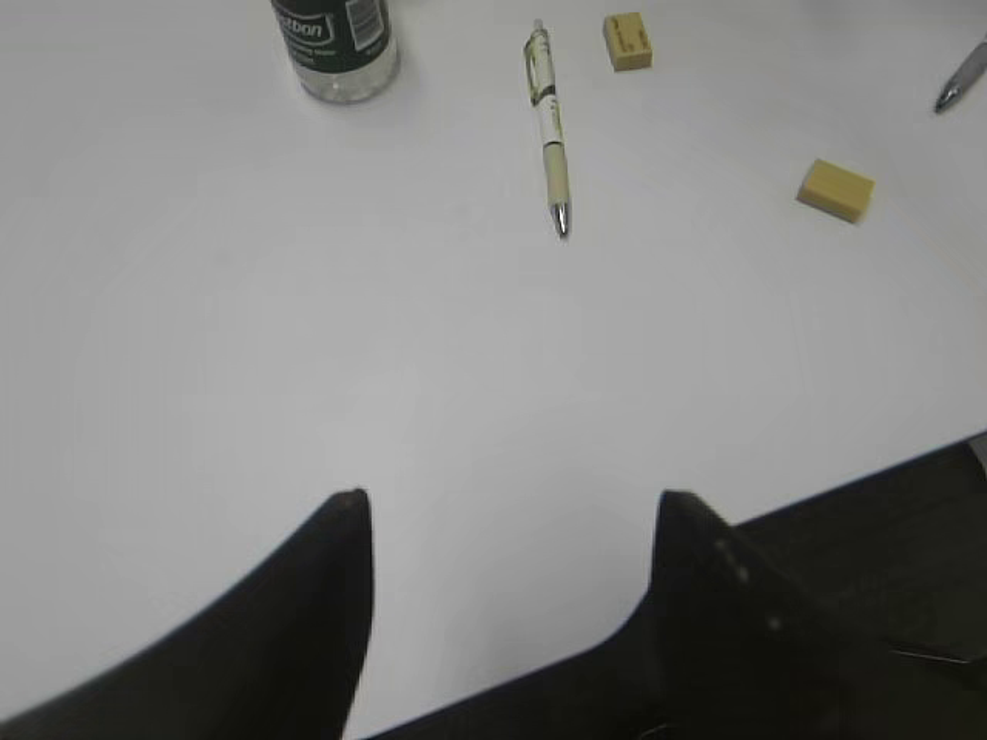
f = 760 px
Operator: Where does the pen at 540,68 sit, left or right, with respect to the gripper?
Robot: The pen at 540,68? right.
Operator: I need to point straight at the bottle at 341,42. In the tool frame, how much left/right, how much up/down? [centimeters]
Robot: It's 8.2 cm to the left and 7.6 cm up in the gripper's frame.
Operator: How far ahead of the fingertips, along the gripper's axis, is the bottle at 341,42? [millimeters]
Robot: Close to 316 mm.
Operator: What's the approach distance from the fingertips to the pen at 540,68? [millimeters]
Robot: The pen at 540,68: 354 mm.
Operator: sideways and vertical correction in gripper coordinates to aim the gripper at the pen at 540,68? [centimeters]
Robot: To line the gripper up with the pen at 540,68 in its own frame, it should move 2.2 cm to the right and 6.3 cm up.
